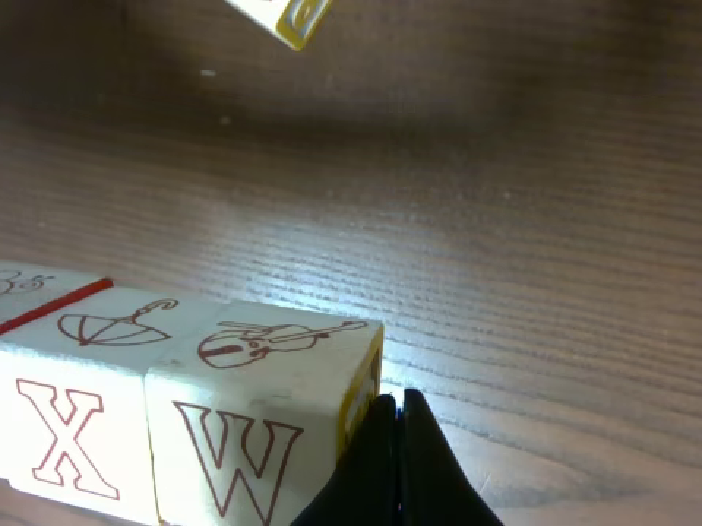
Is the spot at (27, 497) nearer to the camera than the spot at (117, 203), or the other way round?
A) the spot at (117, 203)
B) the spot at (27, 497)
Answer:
A) the spot at (117, 203)
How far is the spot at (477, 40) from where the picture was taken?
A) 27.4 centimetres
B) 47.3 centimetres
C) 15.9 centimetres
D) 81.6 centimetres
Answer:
C) 15.9 centimetres
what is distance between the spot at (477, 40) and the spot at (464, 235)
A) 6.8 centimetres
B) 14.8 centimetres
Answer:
A) 6.8 centimetres
